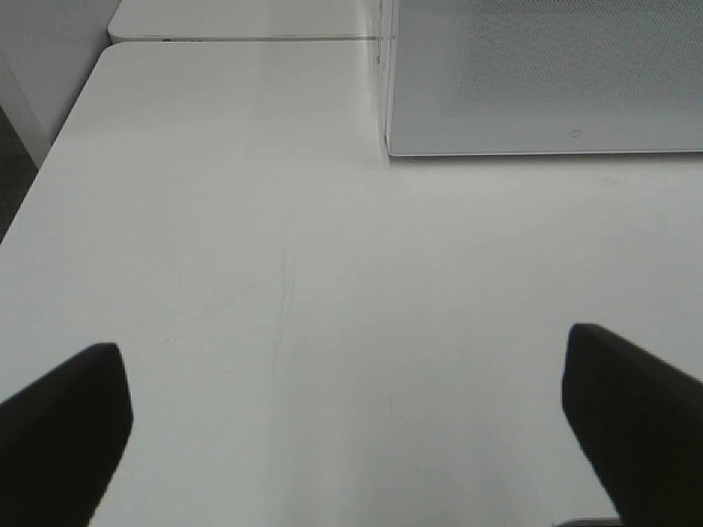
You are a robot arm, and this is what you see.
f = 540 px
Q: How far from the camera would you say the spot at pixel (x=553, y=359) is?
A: About 401mm
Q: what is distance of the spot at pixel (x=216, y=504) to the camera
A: About 337mm
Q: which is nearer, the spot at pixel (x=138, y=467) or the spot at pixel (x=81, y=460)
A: The spot at pixel (x=81, y=460)
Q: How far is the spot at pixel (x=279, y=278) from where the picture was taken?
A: About 452mm
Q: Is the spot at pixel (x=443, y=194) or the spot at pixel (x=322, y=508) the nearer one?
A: The spot at pixel (x=322, y=508)
